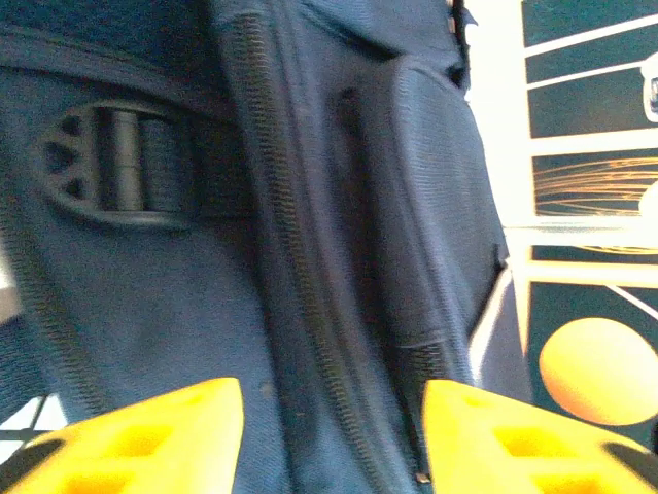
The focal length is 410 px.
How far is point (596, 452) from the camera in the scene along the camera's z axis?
0.202 feet

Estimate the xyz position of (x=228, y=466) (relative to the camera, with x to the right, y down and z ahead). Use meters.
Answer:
(-0.022, 0.047, 0.087)

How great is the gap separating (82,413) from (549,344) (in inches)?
31.47

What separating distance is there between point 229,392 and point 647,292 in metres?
0.856

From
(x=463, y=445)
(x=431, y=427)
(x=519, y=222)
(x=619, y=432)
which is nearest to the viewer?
(x=463, y=445)

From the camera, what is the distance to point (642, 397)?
0.657 meters

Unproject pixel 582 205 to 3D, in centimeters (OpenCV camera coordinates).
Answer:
(45.6, -7.5, 73.0)

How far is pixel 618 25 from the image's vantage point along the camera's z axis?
414 mm

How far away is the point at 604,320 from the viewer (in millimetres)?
721

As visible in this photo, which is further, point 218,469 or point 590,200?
point 590,200

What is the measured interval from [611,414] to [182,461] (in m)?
0.812

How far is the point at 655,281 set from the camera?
71.3 cm

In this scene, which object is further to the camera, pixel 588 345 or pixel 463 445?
pixel 588 345

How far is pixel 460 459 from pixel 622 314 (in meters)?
0.817

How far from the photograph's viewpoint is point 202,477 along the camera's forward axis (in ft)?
0.230

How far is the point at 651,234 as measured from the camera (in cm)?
73.1

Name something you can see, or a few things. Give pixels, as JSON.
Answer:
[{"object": "plastic buckle", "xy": [113, 165]}]

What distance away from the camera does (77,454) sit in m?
0.061
